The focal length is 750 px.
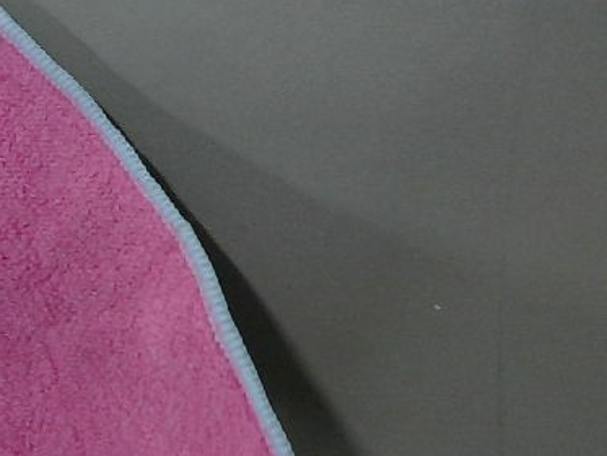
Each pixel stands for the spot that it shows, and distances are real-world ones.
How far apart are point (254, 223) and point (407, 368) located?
6.2 cm

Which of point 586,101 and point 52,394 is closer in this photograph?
point 586,101

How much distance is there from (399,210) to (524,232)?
3.4cm

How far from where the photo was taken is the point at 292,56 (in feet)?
0.717

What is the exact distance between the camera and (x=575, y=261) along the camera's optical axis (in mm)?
204

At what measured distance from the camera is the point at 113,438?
240 mm

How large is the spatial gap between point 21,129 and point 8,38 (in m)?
0.030

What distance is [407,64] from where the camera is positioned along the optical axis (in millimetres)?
210

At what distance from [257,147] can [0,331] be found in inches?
4.28

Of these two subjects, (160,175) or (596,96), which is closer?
(596,96)

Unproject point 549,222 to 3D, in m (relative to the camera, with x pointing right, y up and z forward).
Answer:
(0.066, 0.002, 0.205)

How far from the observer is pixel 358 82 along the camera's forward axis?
0.214 meters

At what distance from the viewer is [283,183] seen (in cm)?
22.3

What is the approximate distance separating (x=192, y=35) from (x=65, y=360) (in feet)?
0.369

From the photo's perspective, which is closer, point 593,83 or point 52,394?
point 593,83

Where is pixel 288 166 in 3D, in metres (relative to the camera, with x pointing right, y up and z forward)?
(-0.004, 0.018, 0.222)

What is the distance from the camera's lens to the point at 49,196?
0.790 ft

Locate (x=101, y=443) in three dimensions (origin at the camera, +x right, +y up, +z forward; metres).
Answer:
(-0.065, -0.069, 0.241)

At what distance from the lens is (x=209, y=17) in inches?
8.82

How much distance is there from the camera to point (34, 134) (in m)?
0.242

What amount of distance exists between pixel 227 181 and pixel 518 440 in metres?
0.111
